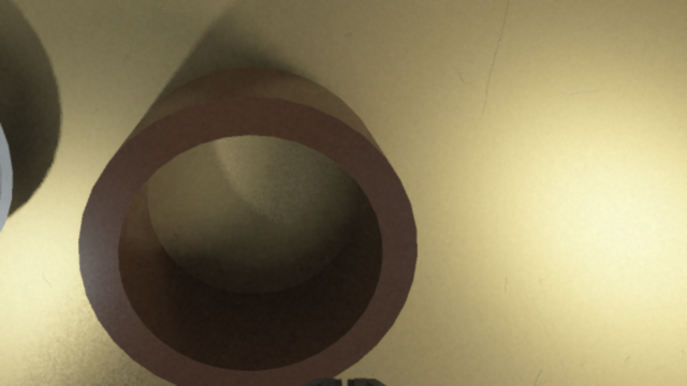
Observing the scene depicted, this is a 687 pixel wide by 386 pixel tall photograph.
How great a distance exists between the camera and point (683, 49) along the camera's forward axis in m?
0.222

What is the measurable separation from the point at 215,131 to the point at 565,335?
17.9cm

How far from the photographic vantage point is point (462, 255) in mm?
241

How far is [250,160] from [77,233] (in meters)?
0.067

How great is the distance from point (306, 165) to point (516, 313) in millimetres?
110

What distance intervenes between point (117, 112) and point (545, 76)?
150 millimetres

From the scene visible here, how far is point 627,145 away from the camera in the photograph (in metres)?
0.233

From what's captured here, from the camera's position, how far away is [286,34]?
0.203m

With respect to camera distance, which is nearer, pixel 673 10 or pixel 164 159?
pixel 164 159

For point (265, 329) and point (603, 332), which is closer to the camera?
point (265, 329)

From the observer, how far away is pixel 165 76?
0.665 ft

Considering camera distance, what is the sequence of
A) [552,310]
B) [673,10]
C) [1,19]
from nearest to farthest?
[1,19] → [673,10] → [552,310]

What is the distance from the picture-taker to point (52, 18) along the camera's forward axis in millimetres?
192

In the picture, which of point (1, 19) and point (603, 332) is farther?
point (603, 332)

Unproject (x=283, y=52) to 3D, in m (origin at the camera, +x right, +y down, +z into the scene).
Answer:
(-0.020, -0.047, 0.205)

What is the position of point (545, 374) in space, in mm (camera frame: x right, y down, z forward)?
(88, 80, 267)

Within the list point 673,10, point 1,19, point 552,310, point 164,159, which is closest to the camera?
point 164,159

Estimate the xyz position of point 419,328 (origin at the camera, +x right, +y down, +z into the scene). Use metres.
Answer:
(0.031, 0.056, 0.250)

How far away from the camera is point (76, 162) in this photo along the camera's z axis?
0.209 m

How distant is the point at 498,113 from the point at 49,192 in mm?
161

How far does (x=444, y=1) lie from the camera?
8.09 inches

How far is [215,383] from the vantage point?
0.625 ft

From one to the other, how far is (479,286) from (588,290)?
0.048 metres
